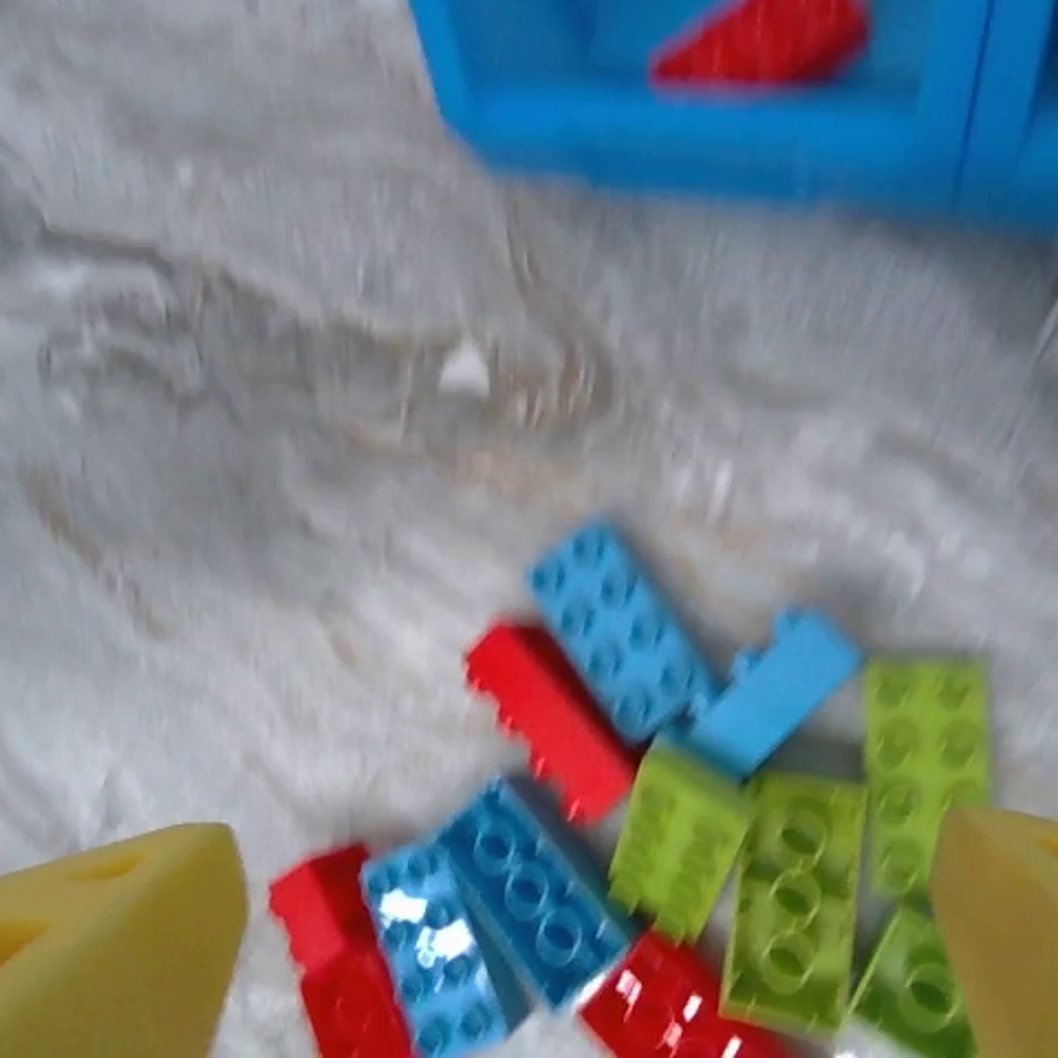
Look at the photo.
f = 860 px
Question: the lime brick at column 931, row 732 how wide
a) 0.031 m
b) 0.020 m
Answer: a)

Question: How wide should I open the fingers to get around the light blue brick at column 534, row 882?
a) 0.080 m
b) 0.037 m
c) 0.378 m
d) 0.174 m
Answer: b)

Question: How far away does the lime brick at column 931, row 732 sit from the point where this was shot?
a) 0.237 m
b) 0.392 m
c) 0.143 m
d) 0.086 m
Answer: a)

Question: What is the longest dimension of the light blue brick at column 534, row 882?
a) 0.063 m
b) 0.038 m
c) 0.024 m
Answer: a)

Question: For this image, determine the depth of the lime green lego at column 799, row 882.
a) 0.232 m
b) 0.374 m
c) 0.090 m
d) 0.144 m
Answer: a)

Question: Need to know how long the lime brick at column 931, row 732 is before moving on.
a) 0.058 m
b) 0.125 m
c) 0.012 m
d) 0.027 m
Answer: a)

